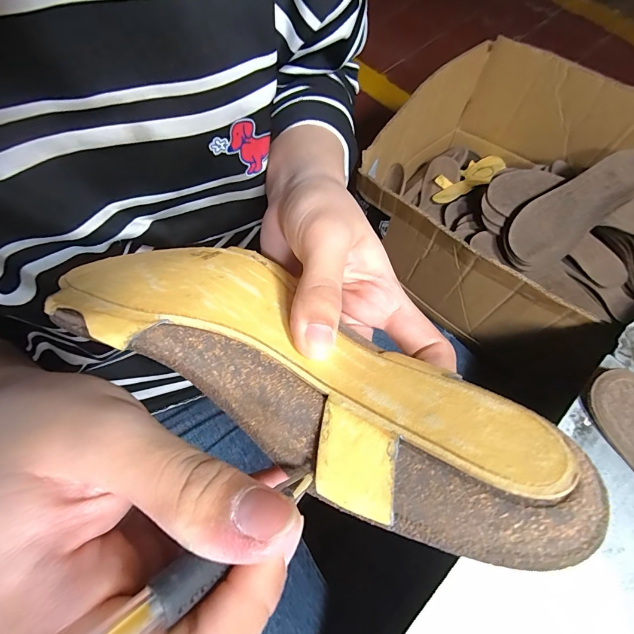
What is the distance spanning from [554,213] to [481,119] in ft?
1.043

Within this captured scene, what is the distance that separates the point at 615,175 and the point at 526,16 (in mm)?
1163

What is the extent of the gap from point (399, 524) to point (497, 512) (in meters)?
0.027

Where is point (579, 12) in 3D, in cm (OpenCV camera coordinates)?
(101.7, -118.2, 141.1)

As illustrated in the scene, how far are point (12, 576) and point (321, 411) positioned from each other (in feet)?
0.282

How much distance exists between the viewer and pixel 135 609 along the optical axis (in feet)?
0.255

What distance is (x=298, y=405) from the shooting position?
130 mm

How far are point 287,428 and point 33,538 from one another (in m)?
0.072

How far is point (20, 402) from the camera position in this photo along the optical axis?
4.20 inches

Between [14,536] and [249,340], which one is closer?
[14,536]

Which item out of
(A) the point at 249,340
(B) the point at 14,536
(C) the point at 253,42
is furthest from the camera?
(C) the point at 253,42

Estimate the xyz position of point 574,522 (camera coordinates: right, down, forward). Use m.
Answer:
(0.067, 0.054, 0.095)

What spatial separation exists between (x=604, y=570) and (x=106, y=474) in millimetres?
395

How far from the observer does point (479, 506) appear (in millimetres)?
98

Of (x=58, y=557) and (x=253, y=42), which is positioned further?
(x=253, y=42)

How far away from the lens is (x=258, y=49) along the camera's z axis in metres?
0.208

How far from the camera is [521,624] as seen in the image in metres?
0.283

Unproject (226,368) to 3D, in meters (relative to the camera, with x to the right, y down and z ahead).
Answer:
(-0.034, 0.019, 0.135)

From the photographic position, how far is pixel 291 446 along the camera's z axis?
12.7cm

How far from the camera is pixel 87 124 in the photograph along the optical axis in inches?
7.01

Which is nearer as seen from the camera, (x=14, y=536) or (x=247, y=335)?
(x=14, y=536)

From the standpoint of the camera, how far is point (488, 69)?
68.9 cm

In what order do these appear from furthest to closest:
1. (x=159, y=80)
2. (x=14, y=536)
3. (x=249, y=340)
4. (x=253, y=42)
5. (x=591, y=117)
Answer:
1. (x=591, y=117)
2. (x=253, y=42)
3. (x=159, y=80)
4. (x=249, y=340)
5. (x=14, y=536)
